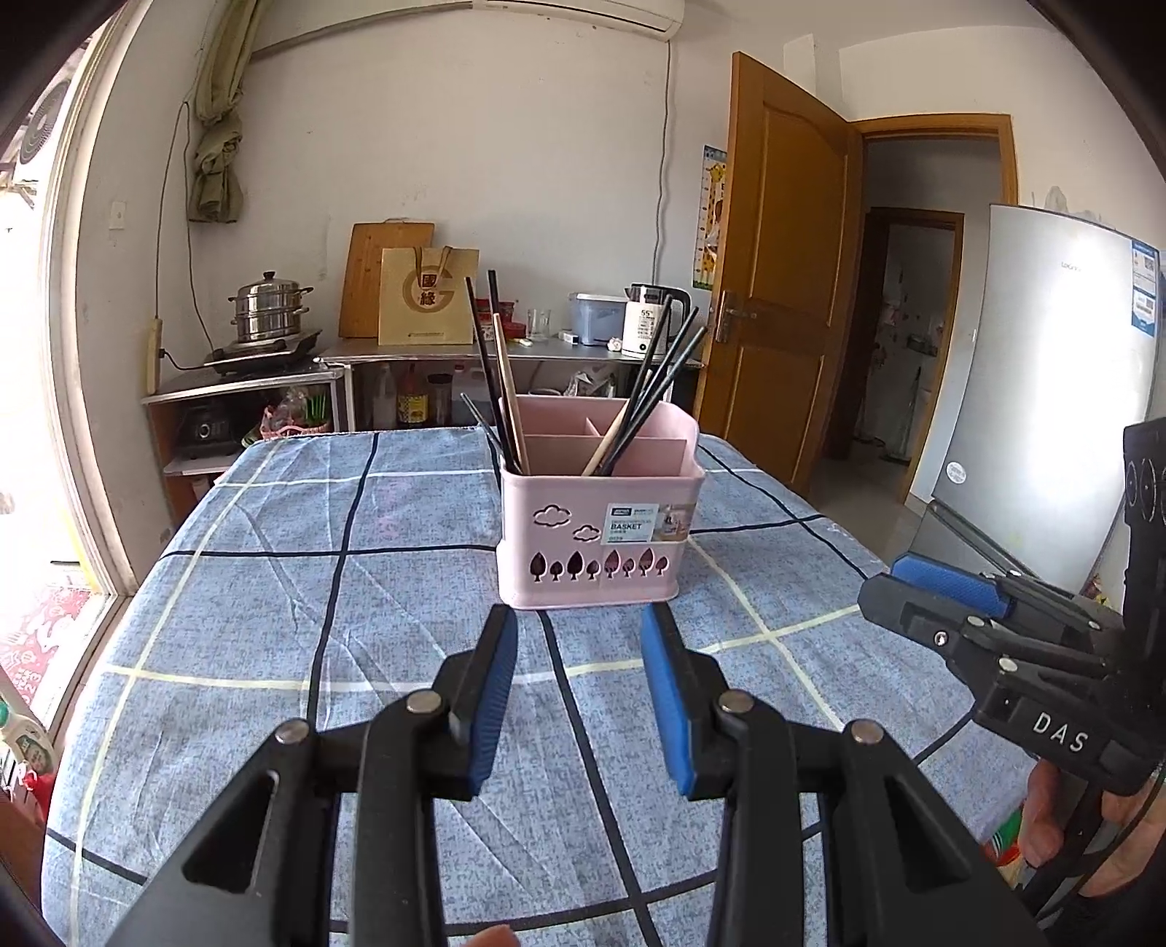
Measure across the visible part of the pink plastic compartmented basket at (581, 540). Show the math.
Real size ≈ 13.9 cm
Edge pixels: (502, 499), (693, 512)
Apparent size = √((693 - 502)² + (512 - 499)²) = 191 px
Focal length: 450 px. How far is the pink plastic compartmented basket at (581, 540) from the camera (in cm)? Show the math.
Depth = focal length × real size / apparent size = 450 × 13.9 / 191 = 32.7 cm
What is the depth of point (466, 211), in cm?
135.8
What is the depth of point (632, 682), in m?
0.28
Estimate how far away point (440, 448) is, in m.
0.58
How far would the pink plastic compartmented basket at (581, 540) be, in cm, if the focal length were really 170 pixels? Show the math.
Depth = focal length × real size / apparent size = 170 × 13.9 / 191 = 12.4 cm
